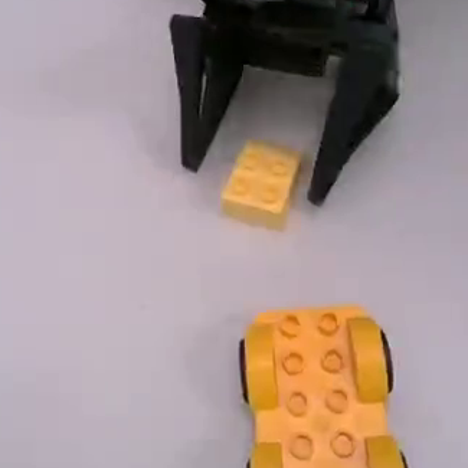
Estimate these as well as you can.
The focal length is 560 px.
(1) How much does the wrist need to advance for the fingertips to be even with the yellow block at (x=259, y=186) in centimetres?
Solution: 19
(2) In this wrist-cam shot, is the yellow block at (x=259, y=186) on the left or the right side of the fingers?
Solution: right
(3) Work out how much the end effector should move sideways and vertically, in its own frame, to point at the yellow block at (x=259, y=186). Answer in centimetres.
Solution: right by 1 / down by 5
